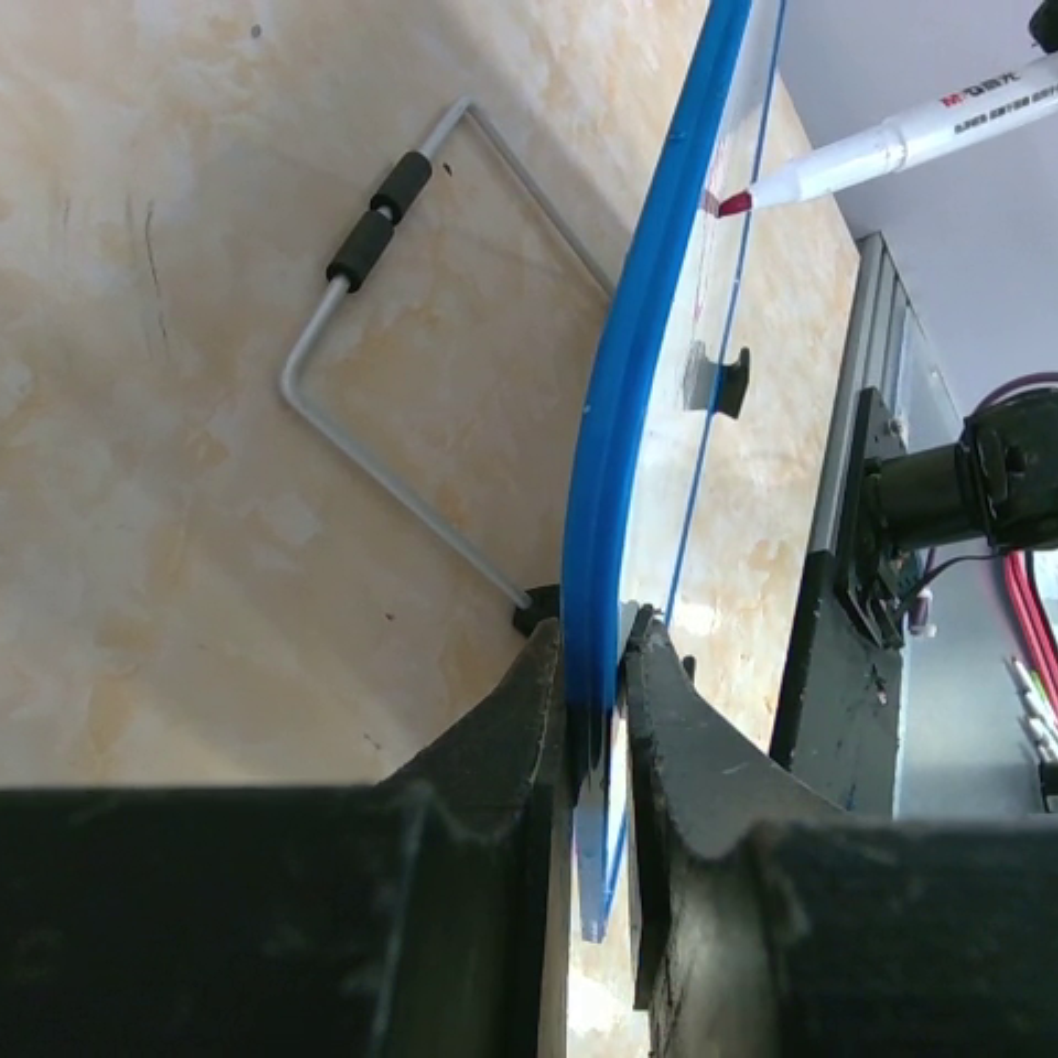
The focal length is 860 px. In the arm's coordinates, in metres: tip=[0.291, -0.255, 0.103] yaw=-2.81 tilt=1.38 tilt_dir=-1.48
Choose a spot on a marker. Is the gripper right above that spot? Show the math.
Marker: pixel (1001, 104)
Spot straight below the gripper: (297, 704)
Gap right in the picture ≈ 0.024 m
Gap up in the picture ≈ 0.093 m
Picture right, in the arm's axes = (cos(yaw), sin(yaw)) = (cos(-2.81), sin(-2.81)) = (-0.946, -0.326)
Picture up, in the arm's axes = (-sin(yaw), cos(yaw)) = (0.326, -0.946)
Move = gap right · picture right + gap up · picture up = 0.024 · (-0.946, -0.326) + 0.093 · (0.326, -0.946) = (0.008, -0.096) m
Target = tip + move = (0.291, -0.255) + (0.008, -0.096) = (0.299, -0.351) m
Length of the move = √(0.008² + (-0.096)²) = 0.096 m
Lined up (within 0.02 m)? 0.096 ≥ 0.02, so no
